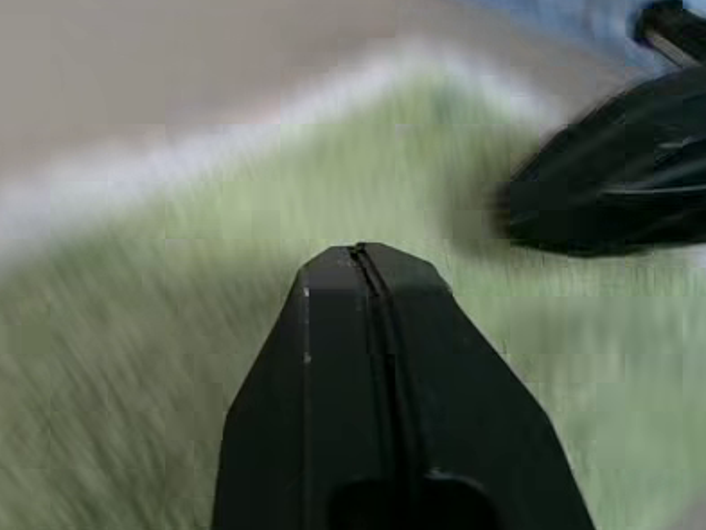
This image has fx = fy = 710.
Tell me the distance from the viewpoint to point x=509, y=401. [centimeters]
Maybe 6.8 centimeters.
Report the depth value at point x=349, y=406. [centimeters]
The depth is 6.4 centimeters.
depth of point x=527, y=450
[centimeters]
Depth: 6.5 centimeters.
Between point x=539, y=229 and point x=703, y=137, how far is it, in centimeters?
Around 3.5 centimeters, point to point.
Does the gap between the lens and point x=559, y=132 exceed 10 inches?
nope
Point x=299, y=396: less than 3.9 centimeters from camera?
nope
